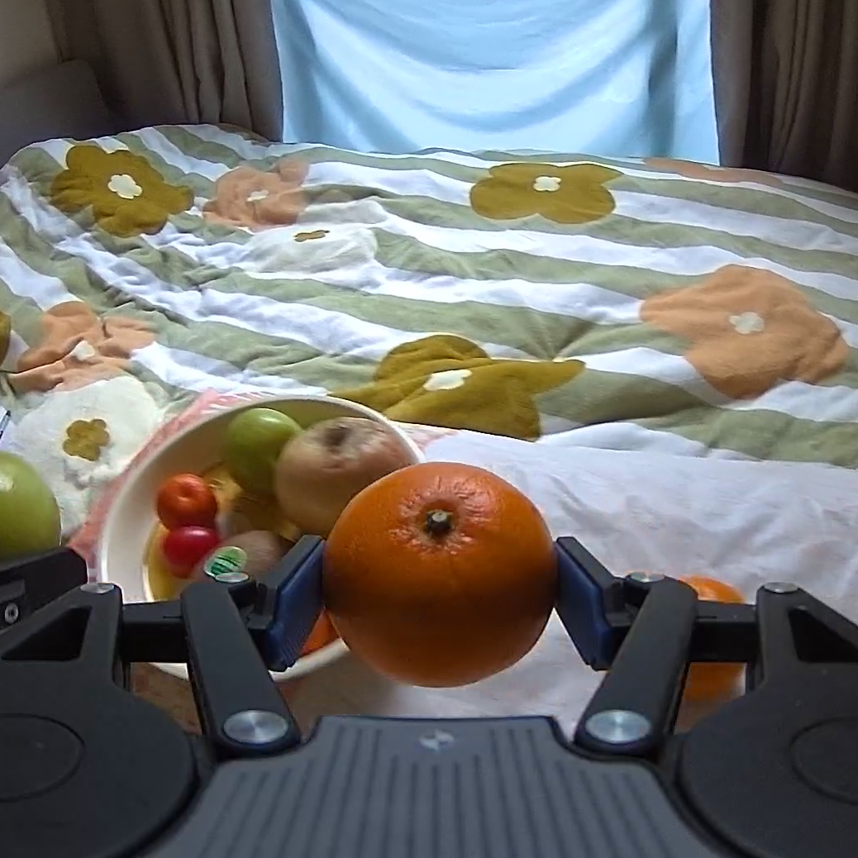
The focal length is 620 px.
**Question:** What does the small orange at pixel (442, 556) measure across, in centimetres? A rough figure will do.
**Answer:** 5 centimetres

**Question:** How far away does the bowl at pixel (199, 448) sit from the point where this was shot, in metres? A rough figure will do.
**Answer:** 0.38 metres

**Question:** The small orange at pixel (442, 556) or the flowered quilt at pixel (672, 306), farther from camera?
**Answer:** the flowered quilt

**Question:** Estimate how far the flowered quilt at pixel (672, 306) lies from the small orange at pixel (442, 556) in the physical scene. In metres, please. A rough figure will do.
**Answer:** 0.76 metres

